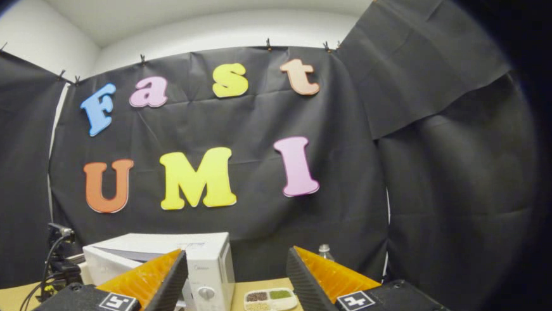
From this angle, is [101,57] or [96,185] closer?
[96,185]

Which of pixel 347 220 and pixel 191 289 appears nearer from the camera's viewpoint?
pixel 191 289

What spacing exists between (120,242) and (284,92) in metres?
1.08

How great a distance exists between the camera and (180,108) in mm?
951

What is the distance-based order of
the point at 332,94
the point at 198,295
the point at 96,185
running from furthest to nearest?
the point at 332,94, the point at 96,185, the point at 198,295

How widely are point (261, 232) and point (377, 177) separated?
65.9 cm

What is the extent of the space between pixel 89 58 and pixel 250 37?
67.20 inches

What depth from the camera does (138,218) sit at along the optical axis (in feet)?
2.41

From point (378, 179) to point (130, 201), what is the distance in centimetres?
124.2

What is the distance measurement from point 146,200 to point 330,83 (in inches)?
47.42

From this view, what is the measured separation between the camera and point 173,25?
1.44 meters

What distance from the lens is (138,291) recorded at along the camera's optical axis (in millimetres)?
64

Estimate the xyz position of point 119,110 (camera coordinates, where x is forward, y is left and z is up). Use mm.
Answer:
(867, 855, 320)

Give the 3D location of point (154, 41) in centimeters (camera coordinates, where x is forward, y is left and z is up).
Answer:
(136.4, 103.2, 126.4)

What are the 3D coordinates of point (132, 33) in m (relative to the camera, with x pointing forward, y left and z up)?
(1.474, 1.470, 1.660)

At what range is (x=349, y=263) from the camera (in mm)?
840

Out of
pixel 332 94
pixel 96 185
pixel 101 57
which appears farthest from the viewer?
pixel 101 57

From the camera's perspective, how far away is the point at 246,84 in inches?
41.20

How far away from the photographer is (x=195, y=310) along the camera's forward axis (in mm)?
368

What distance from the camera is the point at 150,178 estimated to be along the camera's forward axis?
804 millimetres

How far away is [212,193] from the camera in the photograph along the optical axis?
0.86m

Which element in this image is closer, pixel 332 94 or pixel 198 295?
pixel 198 295

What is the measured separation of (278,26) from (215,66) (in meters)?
0.92
